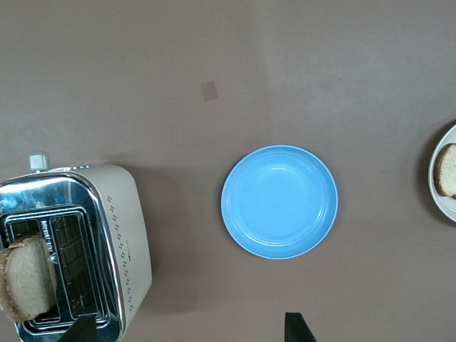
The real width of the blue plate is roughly 20.1 cm.
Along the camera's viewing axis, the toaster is 39.0 cm out.
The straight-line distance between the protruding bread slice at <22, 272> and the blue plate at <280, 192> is 40.2 cm.
